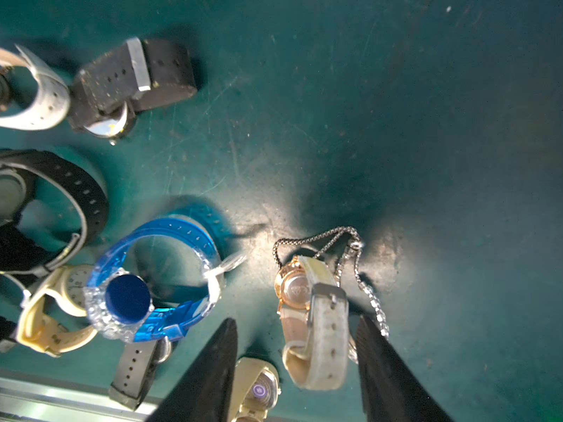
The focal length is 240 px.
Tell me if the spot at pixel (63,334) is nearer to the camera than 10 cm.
No.
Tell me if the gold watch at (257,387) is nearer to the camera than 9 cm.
No.
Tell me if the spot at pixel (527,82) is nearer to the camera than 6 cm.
No.
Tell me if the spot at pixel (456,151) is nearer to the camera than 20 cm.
Yes.
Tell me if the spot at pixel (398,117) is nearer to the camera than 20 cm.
Yes.
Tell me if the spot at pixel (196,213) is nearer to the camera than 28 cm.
Yes.
